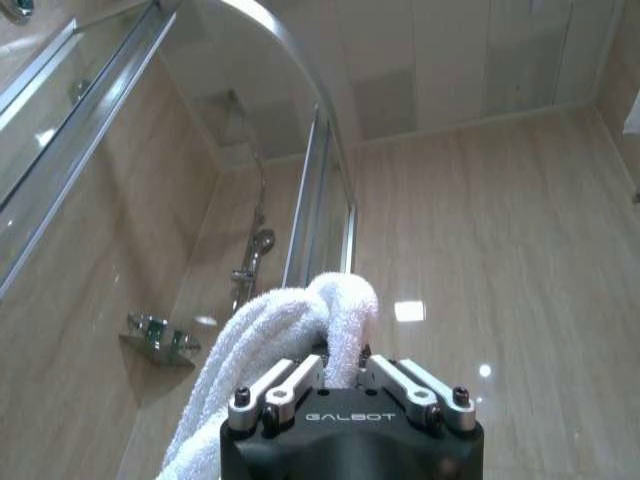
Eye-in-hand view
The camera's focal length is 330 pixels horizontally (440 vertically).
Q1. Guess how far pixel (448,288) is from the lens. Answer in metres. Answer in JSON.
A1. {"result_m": 1.212}

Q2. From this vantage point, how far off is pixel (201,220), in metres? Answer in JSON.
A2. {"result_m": 1.746}

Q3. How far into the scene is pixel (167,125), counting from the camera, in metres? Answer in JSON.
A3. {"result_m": 1.559}

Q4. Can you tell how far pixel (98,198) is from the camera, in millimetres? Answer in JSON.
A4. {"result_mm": 1199}

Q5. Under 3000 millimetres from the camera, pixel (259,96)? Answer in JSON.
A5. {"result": true}

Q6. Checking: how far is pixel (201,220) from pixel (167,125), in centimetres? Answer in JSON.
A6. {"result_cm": 39.3}

